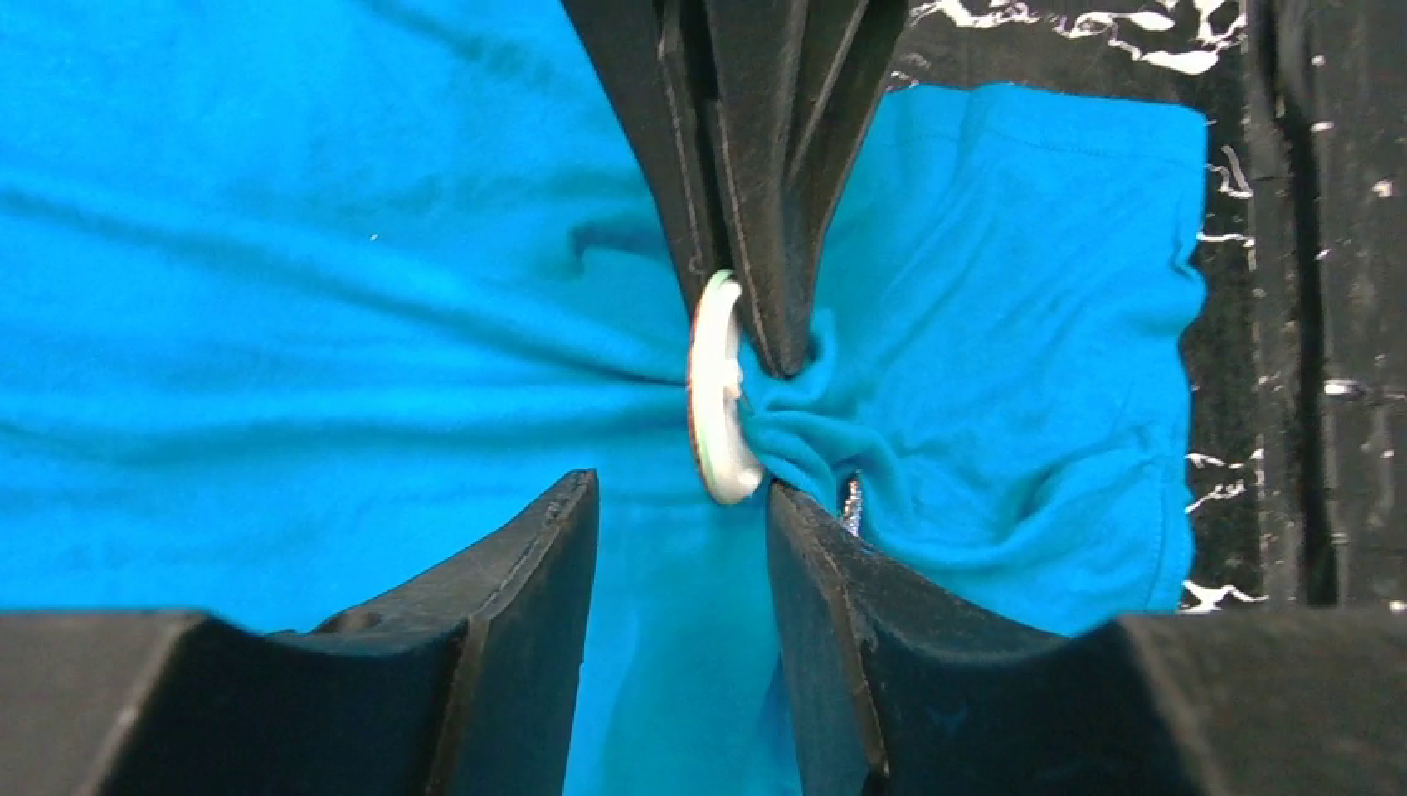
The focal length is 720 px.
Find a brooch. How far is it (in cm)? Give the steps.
Position in the image: (717, 390)
Edges: (706, 284), (733, 505)
Apparent size = √((733 - 706)² + (505 - 284)²) = 223 px
Real size ≈ 3.9 cm
Depth = focal length · real size / apparent size = 720 · 3.9 / 223 = 12.6 cm
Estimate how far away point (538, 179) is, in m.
0.235
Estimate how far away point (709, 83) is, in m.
0.115
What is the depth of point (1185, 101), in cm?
25.3
